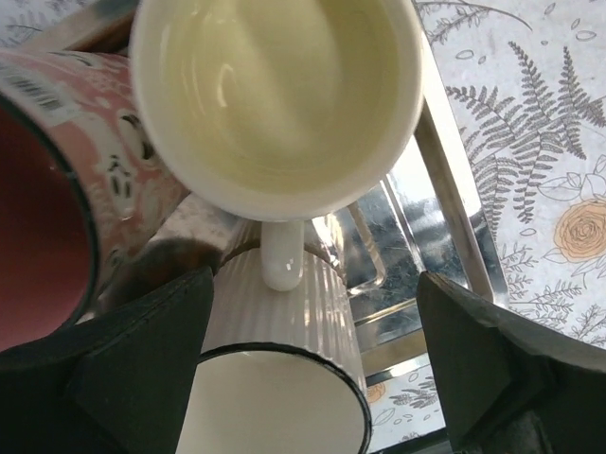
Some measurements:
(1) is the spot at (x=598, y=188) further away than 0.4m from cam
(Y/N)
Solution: N
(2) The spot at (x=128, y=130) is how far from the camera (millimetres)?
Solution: approximately 132mm
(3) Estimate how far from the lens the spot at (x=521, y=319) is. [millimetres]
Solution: approximately 95mm
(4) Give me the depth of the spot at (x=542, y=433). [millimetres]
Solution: approximately 66mm
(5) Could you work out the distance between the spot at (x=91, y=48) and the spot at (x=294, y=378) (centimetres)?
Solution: approximately 17.6cm
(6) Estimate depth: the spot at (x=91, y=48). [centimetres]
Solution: approximately 19.5cm
